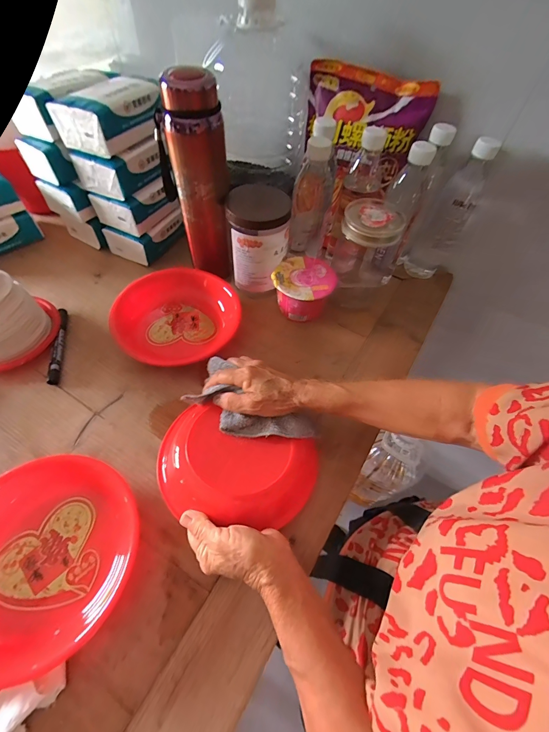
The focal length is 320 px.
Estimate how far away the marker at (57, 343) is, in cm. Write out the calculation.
Opposite edges: (63, 308), (52, 385)
True span parallel to the image plane ≈ 11.7 cm
Span in pixels = √((63 − 52)² + (385 − 308)²) = 78 px
Depth = focal length × true span ÷ span in pixels = 320 × 11.7 ÷ 78 = 48.0 cm
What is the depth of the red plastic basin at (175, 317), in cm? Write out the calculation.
Opposite edges: (108, 317), (241, 317)
True span parallel to the image plane ≈ 20.7 cm
Span in pixels = 241 − 108 = 133 px
Depth = focal length × true span ÷ span in pixels = 320 × 20.7 ÷ 133 = 49.8 cm
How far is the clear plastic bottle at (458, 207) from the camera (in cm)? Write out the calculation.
Opposite edges: (494, 138), (414, 277)
True span parallel to the image plane ≈ 27.0 cm
Span in pixels = √((494 − 414)² + (277 − 138)²) = 160 px
Depth = focal length × true span ÷ span in pixels = 320 × 27.0 ÷ 160 = 54.0 cm
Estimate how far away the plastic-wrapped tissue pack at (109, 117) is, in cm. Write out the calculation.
Opposite edges: (57, 132), (159, 92)
True span parallel to the image plane ≈ 15.8 cm
Span in pixels = √((159 − 57)² + (132 − 92)²) = 110 px
Depth = focal length × true span ÷ span in pixels = 320 × 15.8 ÷ 110 = 46.0 cm
